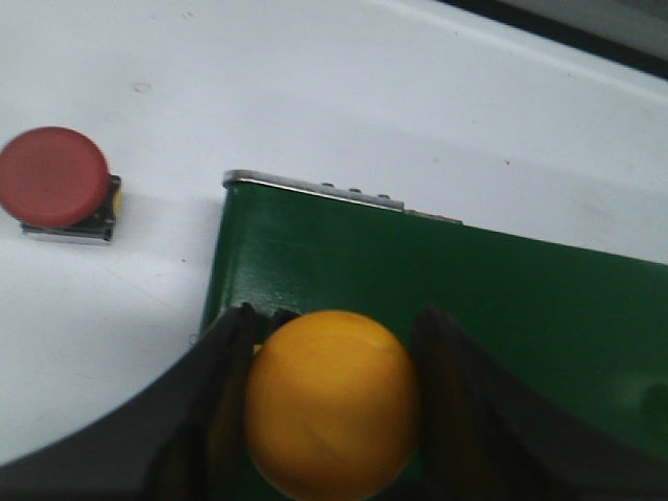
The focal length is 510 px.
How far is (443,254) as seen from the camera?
0.24 m

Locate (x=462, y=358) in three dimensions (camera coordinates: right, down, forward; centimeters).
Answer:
(2.4, 2.5, 9.7)

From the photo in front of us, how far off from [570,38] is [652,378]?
0.25m

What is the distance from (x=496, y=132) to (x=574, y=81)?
0.285 feet

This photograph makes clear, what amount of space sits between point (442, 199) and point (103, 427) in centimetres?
27.8

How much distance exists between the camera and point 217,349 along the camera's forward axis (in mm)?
99

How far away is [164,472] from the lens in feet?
0.21

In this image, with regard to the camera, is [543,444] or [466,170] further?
[466,170]

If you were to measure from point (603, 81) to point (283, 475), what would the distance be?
0.40m

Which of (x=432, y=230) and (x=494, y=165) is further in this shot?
(x=494, y=165)

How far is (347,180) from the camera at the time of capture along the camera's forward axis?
309 millimetres

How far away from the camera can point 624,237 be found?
369 mm

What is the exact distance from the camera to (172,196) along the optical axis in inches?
10.80

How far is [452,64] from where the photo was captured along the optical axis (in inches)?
13.83

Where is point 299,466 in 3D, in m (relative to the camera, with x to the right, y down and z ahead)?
(-0.007, 0.048, 0.104)

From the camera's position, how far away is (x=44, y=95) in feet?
0.87

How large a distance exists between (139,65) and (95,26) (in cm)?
3.0

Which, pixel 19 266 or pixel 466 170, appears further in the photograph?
pixel 466 170

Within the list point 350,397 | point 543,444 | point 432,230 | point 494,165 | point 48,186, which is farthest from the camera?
point 494,165

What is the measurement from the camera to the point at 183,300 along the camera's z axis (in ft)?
0.87

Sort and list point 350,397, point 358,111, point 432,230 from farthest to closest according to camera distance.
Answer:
point 358,111, point 432,230, point 350,397

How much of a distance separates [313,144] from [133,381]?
0.16 meters

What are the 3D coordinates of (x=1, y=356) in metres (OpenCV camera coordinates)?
(-0.152, 0.059, 0.236)
